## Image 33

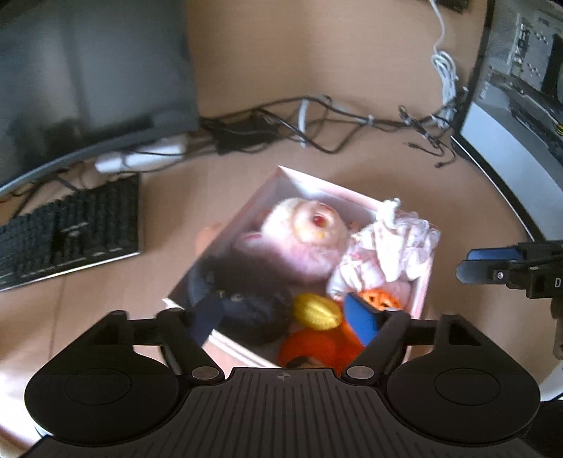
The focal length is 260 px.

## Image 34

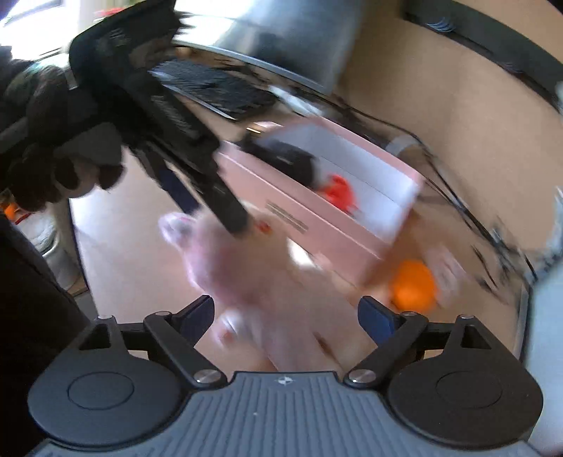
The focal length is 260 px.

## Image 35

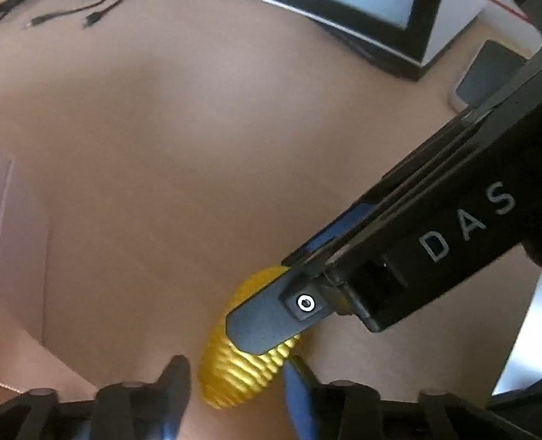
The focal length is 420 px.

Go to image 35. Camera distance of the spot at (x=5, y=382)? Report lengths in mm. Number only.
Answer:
106
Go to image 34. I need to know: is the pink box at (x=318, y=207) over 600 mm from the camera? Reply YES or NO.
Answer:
NO
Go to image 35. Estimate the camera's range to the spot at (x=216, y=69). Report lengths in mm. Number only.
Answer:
294
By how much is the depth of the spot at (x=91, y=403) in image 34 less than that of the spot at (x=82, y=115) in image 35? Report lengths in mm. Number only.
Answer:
223
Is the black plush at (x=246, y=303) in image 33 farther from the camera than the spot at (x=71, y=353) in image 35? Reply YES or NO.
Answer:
YES
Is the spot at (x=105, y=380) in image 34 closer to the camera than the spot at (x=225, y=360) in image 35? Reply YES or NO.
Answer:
YES
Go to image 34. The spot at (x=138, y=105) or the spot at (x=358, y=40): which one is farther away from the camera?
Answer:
spot at (x=358, y=40)
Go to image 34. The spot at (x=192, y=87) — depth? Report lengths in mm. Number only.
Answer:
499
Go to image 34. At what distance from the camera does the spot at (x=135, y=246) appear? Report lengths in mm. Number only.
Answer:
242
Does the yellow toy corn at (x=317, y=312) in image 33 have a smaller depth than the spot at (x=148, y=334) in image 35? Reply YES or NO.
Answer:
NO
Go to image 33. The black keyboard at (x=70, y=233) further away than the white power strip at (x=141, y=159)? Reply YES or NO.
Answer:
NO
